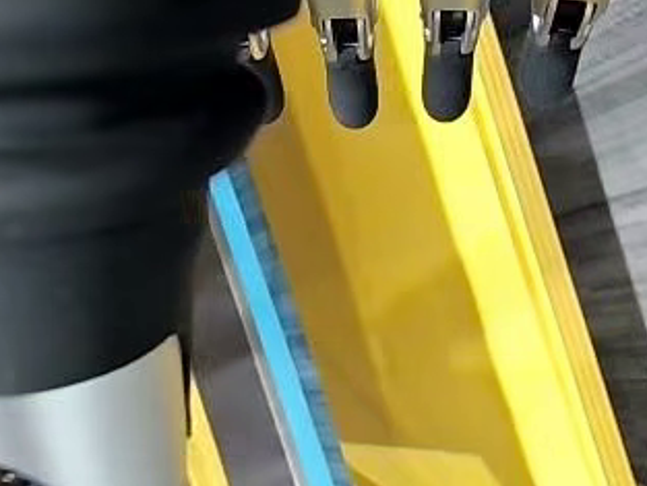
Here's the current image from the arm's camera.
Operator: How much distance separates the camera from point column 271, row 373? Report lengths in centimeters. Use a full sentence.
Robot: From the viewpoint of this photo, point column 271, row 373 is 123.2 centimeters away.
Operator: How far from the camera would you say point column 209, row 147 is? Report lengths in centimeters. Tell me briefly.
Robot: Point column 209, row 147 sits 6.2 centimeters from the camera.
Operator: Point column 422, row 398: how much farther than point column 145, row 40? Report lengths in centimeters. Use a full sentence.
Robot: The front-to-back separation from point column 145, row 40 back to point column 422, row 398 is 65.7 centimeters.
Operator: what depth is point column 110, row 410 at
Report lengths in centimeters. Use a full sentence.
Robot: From the viewpoint of this photo, point column 110, row 410 is 7.3 centimeters away.
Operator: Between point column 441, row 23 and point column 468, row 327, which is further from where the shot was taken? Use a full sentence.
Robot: In terms of distance to the camera, between point column 468, row 327 and point column 441, row 23 the larger belongs to point column 468, row 327.
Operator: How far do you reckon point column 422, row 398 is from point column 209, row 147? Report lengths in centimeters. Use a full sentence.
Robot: The actual distance between point column 422, row 398 and point column 209, row 147 is close to 68.3 centimeters.
